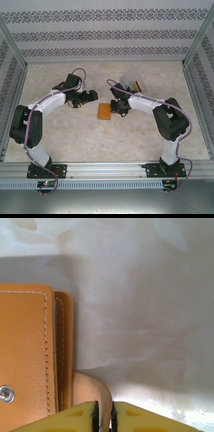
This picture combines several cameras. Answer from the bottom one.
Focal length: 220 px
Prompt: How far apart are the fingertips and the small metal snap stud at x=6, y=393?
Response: 5.0 cm

